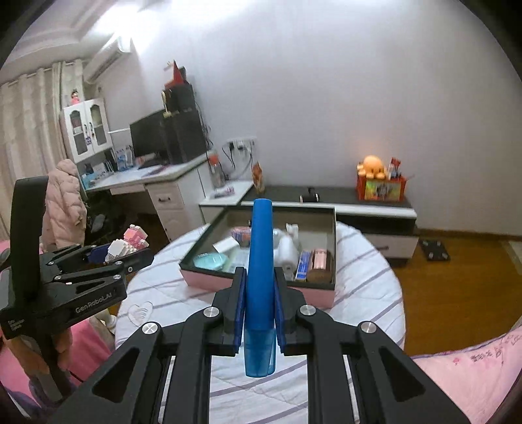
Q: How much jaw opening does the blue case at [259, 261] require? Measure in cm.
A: 1.5
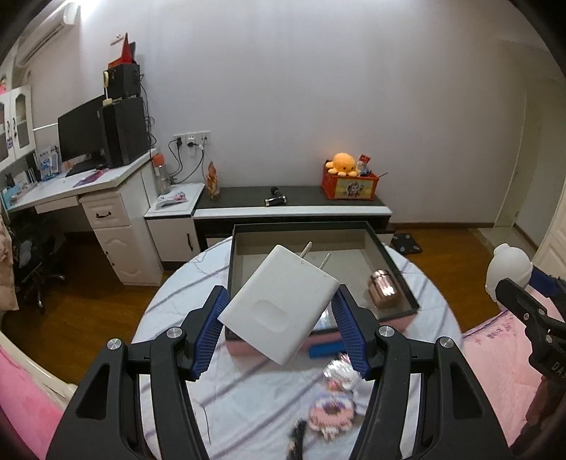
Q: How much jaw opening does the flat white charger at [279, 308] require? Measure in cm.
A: 3.7
